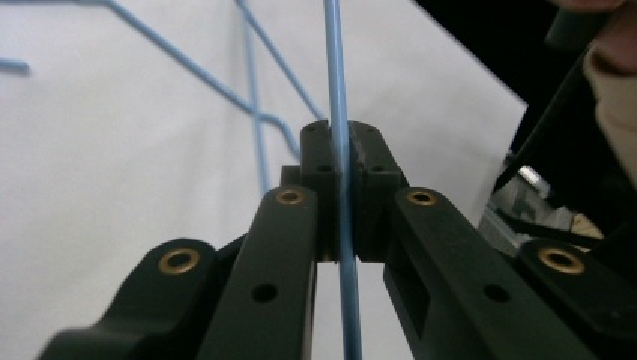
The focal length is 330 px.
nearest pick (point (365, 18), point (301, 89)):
Point (301, 89).
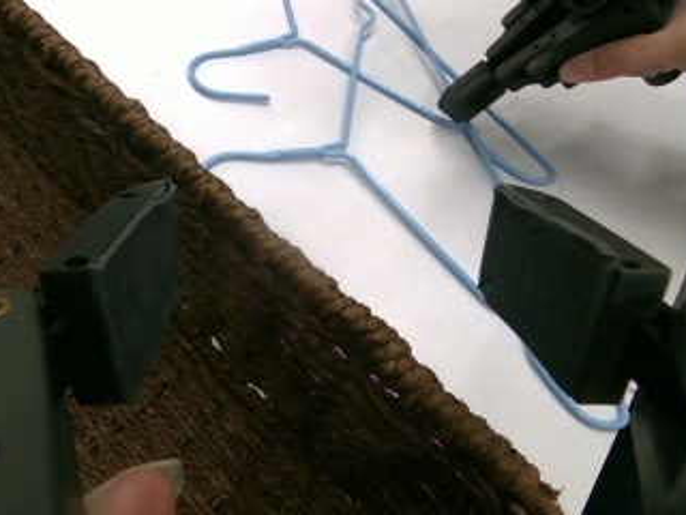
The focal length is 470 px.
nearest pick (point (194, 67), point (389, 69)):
Point (194, 67).
